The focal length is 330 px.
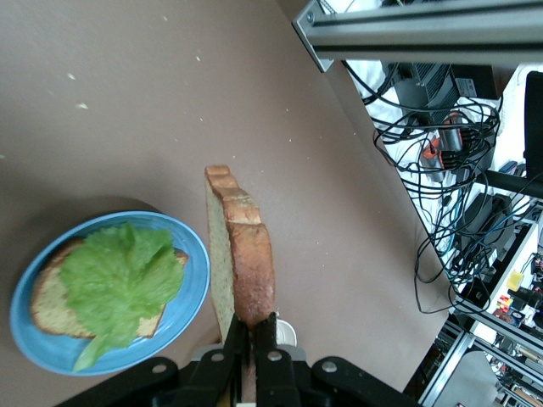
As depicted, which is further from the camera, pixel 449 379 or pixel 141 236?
pixel 449 379

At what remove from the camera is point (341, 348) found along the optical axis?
31.83 inches

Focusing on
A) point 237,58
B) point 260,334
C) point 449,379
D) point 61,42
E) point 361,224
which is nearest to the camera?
point 260,334

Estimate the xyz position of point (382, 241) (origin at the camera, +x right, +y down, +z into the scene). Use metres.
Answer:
(0.244, 0.077, 0.744)

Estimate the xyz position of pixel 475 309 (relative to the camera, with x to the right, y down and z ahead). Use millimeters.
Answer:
(782, 396, 1265)

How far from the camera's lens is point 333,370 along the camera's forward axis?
106 millimetres

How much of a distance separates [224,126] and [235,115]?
20mm

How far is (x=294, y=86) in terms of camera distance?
1.445 feet

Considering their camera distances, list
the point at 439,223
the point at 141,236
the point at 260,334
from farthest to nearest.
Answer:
the point at 439,223
the point at 141,236
the point at 260,334

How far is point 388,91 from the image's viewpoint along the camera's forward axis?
1.849ft

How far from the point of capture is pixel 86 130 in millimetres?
308

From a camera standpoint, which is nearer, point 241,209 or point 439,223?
point 241,209

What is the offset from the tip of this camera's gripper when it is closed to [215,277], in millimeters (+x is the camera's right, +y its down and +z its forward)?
(-29, -16, 53)

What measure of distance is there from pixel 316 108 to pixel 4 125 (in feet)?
1.183

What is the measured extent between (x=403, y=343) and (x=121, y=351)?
960 mm

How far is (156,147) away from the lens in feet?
1.164

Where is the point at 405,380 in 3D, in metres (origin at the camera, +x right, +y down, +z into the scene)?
(0.509, 0.670, 1.260)

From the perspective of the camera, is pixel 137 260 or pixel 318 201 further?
pixel 318 201

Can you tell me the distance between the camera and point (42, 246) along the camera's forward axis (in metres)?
0.322

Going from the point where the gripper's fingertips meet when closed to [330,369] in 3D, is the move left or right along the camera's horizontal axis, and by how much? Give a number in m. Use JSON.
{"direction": "right", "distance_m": 0.029}

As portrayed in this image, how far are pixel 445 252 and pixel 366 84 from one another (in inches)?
28.29

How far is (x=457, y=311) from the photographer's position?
1.311 meters

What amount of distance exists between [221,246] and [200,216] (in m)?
0.259

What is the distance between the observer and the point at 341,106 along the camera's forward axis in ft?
1.675

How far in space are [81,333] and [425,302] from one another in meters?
1.031

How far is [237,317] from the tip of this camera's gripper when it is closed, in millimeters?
25

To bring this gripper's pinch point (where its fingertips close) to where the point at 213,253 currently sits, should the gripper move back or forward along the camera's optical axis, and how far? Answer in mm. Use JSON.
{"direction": "forward", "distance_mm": 46}
